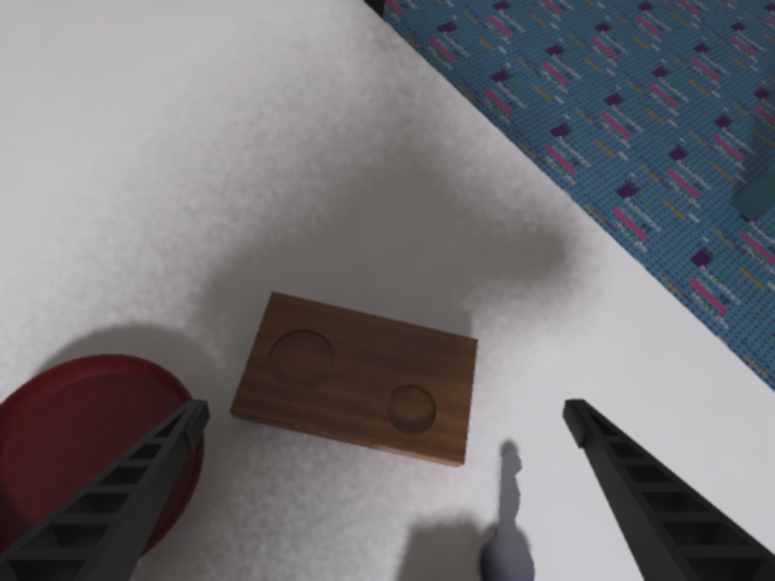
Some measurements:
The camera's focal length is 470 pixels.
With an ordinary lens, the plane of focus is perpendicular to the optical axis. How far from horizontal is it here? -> 28°.
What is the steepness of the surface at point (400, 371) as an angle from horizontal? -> 0°.
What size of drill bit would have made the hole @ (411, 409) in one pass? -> 0.02 m.
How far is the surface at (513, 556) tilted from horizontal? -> 0°.
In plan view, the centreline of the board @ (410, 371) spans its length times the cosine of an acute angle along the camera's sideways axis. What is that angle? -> 11°.
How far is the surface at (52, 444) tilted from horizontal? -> 0°.
